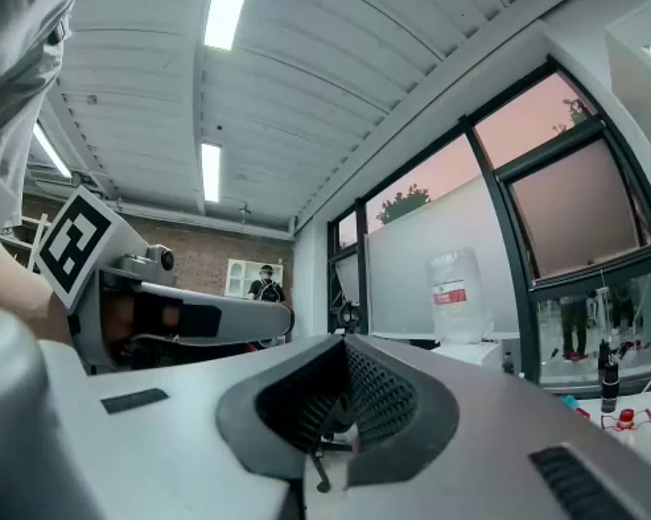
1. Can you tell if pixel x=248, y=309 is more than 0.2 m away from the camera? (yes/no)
no
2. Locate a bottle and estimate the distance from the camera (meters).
x=454, y=296, 0.80 m
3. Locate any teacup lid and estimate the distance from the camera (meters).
not found
